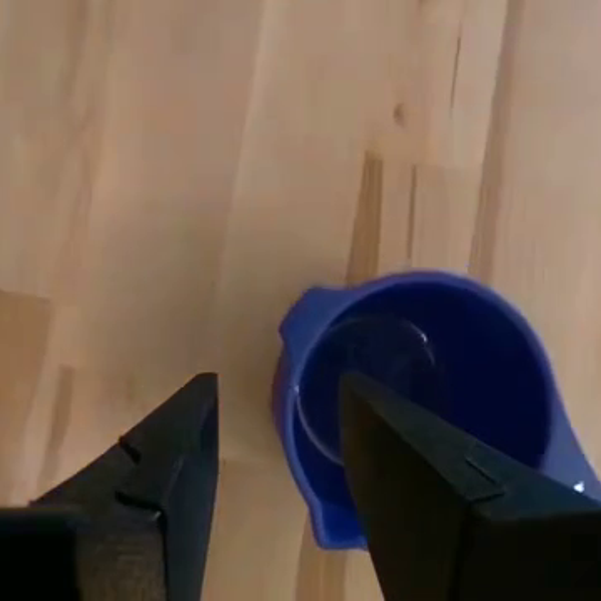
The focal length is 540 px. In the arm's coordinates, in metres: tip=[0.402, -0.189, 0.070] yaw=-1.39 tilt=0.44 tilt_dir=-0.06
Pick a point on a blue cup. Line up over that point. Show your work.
Blue cup: pixel (418, 328)
Going straight down, the gripper lands at: (241, 369)
Offset right in the picture ≈ 0.058 m
Offset up in the picture ≈ 0.015 m
Picture right, in the arm's axes = (cos(yaw), sin(yaw)) = (cos(-1.39), sin(-1.39)) = (0.180, -0.984)
Picture up, in the arm's axes = (-sin(yaw), cos(yaw)) = (0.984, 0.180)
Move = offset right × picture right + offset up × picture up = 0.058 × (0.180, -0.984) + 0.015 × (0.984, 0.180) = (0.025, -0.054) m
New position = tip + move = (0.402, -0.189) + (0.025, -0.054) = (0.427, -0.243) m
Length of the move = √(0.025² + (-0.054)²) = 0.060 m
Lined up before moving (within 0.02 m)? 0.060 ≥ 0.02, so no
